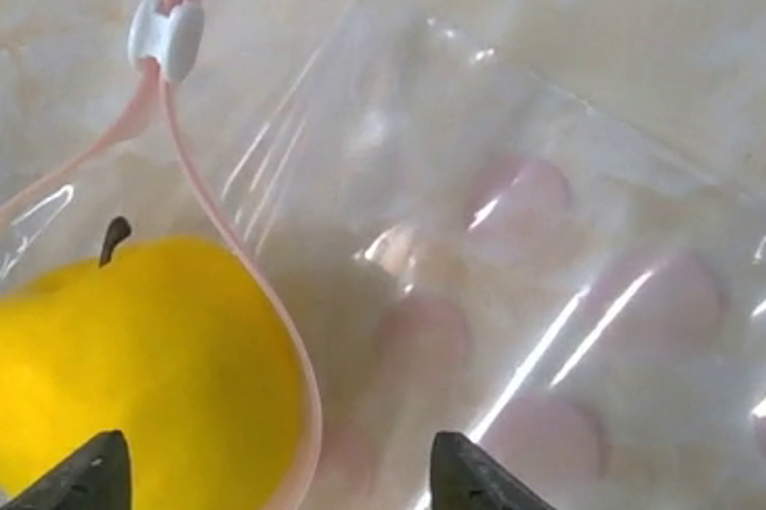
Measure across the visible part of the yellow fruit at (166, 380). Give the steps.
Physical span ≈ 7.1 cm
Opposite edges: (4, 490), (274, 308)
Span in pixels = √((274 - 4)² + (490 - 308)²) = 326 px
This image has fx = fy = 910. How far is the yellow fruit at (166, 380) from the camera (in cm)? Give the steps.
Distance = focal length × physical span / span in pixels = 910 × 7.1 / 326 = 19.8 cm
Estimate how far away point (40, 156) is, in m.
0.307
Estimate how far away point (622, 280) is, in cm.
20.0
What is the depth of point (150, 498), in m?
0.185
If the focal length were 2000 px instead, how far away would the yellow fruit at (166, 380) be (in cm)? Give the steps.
Distance = focal length × physical span / span in pixels = 2000 × 7.1 / 326 = 43.6 cm
